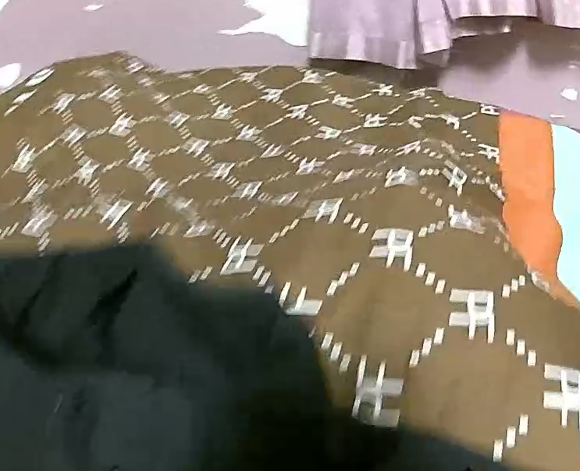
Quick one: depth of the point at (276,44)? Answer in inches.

Around 33.1in

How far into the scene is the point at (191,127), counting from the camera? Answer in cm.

Around 63.0cm

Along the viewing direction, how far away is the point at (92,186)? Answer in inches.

Around 20.3in

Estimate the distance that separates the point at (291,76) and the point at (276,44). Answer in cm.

Around 16.5cm

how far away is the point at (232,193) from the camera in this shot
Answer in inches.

Around 19.3in

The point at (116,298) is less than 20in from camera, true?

Yep

